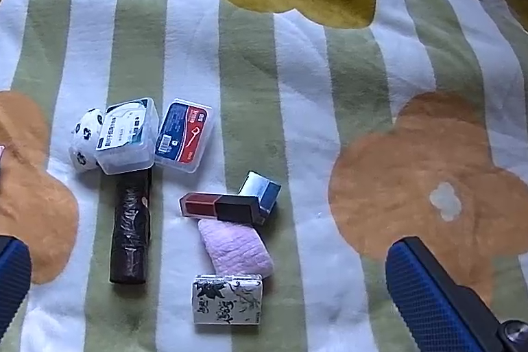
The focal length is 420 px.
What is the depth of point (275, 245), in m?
0.418
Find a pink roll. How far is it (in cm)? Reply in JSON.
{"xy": [238, 252], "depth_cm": 37.9}
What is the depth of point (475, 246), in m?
0.392
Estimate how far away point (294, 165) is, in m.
0.467
